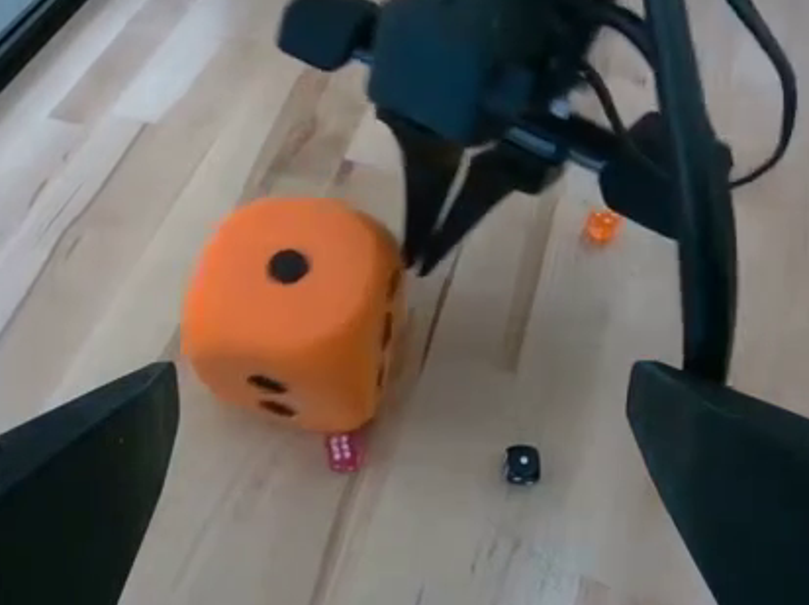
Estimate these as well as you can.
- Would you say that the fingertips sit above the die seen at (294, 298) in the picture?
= no
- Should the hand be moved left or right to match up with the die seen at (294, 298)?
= left
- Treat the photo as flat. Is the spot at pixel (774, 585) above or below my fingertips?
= below
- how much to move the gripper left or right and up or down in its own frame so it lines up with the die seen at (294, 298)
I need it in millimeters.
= 30 left, then 29 down
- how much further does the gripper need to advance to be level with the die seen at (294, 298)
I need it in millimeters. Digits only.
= 111
